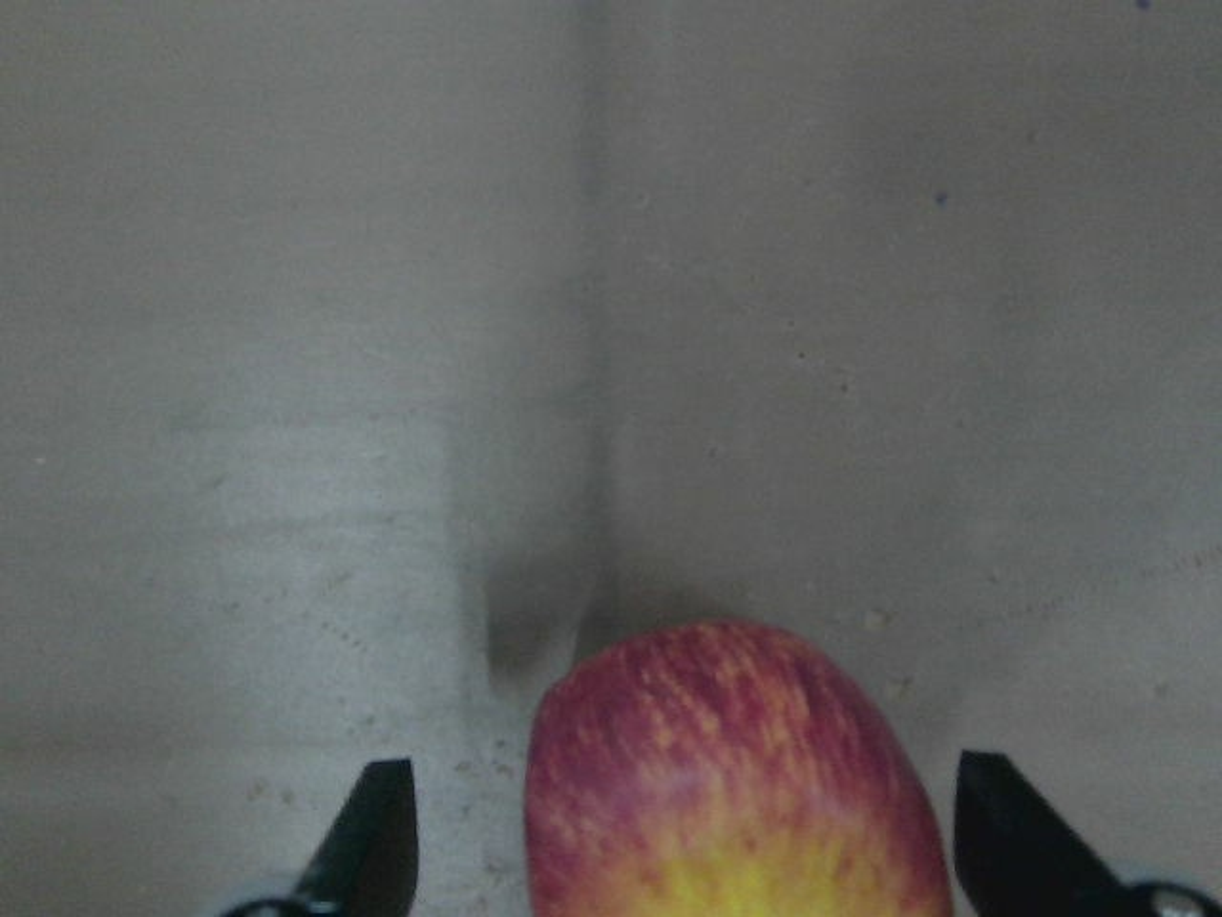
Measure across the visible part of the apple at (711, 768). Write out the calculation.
Actual span ≈ 5.2 cm
Opposite edges: (527, 768), (911, 768)
Span in pixels = 911 - 527 = 384 px
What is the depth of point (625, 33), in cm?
15.5
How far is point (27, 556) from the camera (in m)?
0.169
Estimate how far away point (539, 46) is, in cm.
15.6
